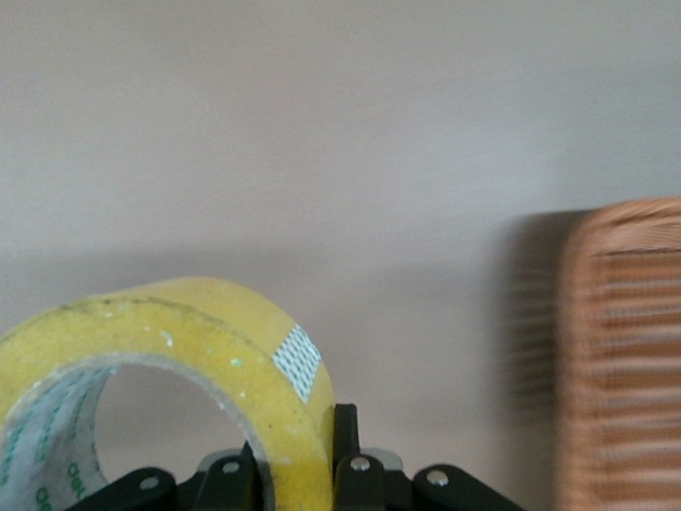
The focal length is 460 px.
Compute the norm of the vector from the yellow translucent roll at pixel (157, 391) to the reddish-brown woven basket at pixel (641, 367).
13.6 inches
Given 6 inches, is the yellow translucent roll at pixel (157, 391) nearer the camera than that?
no
What's the depth to point (615, 234)?
10.8 inches
How much distance separates the camera from the reddish-brown woven basket at pixel (641, 367)?
12.7 inches
Please tell me the depth of point (495, 365) as seen from the camera.
12.7 inches
